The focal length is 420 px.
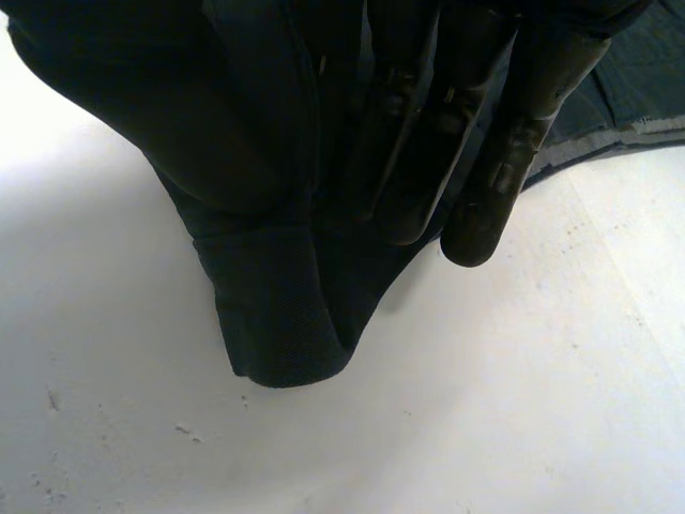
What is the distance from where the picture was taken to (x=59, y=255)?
0.105 meters

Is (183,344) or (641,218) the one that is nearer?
(183,344)

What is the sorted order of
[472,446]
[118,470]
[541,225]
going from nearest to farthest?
[118,470] → [472,446] → [541,225]

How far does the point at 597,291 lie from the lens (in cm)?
19.5

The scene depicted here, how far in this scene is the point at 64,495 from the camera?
96 millimetres

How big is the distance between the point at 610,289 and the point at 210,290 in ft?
0.606

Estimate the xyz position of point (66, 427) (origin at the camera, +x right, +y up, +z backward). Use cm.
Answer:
(-6.4, -4.1, -9.8)

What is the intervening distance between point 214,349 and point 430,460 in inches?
3.04

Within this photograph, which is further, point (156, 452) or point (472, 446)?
point (472, 446)

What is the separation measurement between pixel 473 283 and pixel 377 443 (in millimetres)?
69

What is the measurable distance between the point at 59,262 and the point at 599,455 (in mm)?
201

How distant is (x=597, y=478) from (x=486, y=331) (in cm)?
7.5

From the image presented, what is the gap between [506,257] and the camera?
0.173m

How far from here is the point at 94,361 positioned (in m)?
0.103

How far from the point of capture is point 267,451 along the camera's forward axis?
11.3 centimetres

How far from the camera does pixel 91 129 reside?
115 mm

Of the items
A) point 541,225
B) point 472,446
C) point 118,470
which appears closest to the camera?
point 118,470

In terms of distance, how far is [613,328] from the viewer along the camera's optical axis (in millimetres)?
192

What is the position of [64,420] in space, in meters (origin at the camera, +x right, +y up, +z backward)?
(-0.065, -0.039, -0.098)

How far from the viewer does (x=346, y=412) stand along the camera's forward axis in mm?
125

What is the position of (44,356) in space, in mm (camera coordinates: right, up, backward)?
(-70, -25, -100)

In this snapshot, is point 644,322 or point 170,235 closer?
point 170,235

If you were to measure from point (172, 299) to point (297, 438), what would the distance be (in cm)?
5.1
